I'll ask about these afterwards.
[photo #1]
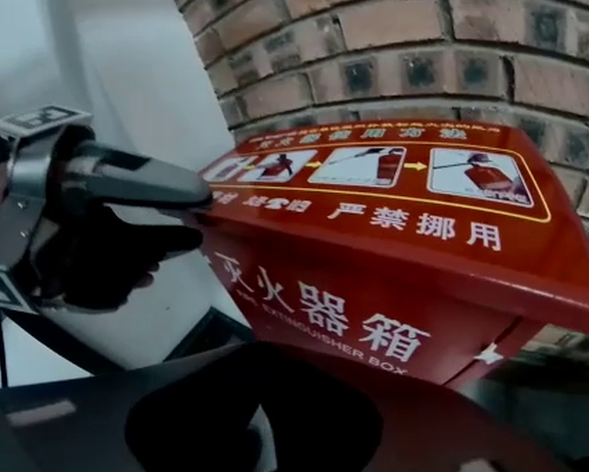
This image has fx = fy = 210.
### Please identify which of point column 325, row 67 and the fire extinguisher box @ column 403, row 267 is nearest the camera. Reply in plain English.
Depth-wise, of point column 325, row 67 and the fire extinguisher box @ column 403, row 267, the nearer is the fire extinguisher box @ column 403, row 267.

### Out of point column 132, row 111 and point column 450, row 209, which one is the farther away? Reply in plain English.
When point column 132, row 111 and point column 450, row 209 are compared by camera distance, the farther is point column 132, row 111.

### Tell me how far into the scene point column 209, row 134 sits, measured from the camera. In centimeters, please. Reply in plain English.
Measured from the camera, point column 209, row 134 is 34.2 centimetres away.

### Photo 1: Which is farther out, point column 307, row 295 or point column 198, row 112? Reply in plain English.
Seen from the camera, of point column 307, row 295 and point column 198, row 112 the further one is point column 198, row 112.

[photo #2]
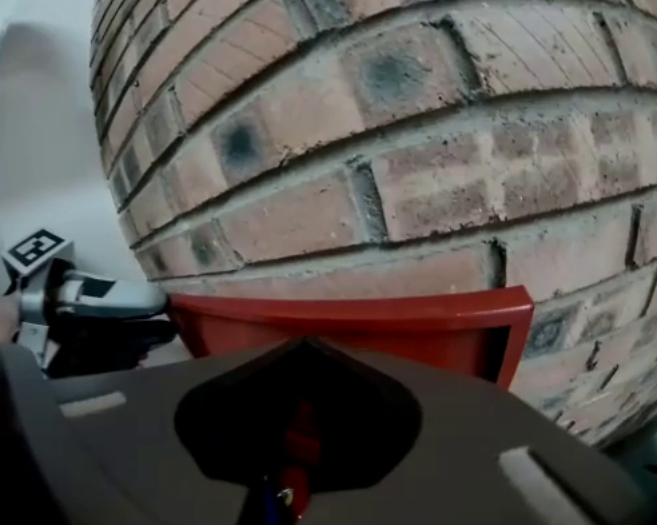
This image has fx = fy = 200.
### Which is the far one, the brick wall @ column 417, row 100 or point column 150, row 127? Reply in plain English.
Out of the brick wall @ column 417, row 100 and point column 150, row 127, the one further from the camera is point column 150, row 127.

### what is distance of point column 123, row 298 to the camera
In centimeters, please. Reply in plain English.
The camera depth at point column 123, row 298 is 12.3 centimetres.

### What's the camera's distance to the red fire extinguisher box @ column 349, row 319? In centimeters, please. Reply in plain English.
The camera is separated from the red fire extinguisher box @ column 349, row 319 by 10.5 centimetres.

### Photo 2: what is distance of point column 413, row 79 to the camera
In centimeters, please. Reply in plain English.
Looking through the camera, point column 413, row 79 is about 7.2 centimetres away.

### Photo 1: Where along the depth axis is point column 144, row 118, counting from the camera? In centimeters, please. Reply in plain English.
From the lens, point column 144, row 118 is about 26.1 centimetres away.

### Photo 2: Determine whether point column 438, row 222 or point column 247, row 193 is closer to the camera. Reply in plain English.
Between point column 438, row 222 and point column 247, row 193, the lens is nearest to point column 438, row 222.

